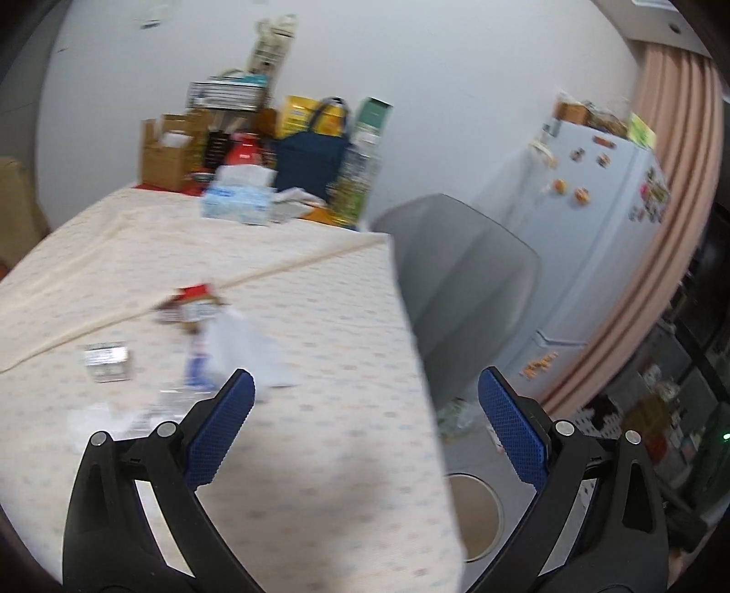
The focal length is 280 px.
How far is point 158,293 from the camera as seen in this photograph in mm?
276

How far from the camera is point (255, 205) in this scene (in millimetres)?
483

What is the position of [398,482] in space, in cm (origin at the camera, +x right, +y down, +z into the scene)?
(3.2, 17.9, 21.9)

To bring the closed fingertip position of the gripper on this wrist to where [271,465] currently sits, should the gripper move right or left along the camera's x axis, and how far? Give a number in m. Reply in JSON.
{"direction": "left", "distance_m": 0.079}

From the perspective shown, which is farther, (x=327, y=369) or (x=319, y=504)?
(x=327, y=369)

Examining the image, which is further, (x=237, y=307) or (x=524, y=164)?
(x=524, y=164)

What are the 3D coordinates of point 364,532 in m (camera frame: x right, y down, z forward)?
(0.000, 0.198, 0.170)

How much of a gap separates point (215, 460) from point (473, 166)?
1268 mm

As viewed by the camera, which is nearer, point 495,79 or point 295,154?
point 295,154

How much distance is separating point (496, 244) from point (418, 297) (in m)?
0.25

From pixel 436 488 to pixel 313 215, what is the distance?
623mm

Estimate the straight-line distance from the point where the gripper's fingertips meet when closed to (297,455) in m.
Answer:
0.15

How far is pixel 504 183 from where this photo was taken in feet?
3.57

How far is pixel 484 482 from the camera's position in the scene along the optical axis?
1.788 ft

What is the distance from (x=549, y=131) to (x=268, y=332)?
4.431 feet

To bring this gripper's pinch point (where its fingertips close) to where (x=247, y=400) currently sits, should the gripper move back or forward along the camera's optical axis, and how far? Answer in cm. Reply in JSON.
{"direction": "back", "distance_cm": 3.0}

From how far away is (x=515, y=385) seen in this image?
1079 mm

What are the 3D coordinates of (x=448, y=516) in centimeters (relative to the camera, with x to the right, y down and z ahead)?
(8.1, 21.5, 19.7)

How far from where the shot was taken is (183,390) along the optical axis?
21.5 cm

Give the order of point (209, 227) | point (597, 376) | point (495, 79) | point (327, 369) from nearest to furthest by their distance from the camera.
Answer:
point (327, 369) → point (209, 227) → point (495, 79) → point (597, 376)

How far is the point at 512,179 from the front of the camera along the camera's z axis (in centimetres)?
107.4

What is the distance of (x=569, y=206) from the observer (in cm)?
85.0

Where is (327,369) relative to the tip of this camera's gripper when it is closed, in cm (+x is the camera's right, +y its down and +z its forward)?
(-4.2, 5.2, 17.8)

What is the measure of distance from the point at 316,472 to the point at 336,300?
0.26 metres

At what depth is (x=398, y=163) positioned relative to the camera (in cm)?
102.7

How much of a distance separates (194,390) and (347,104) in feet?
3.35

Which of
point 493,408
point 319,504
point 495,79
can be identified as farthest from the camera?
point 495,79
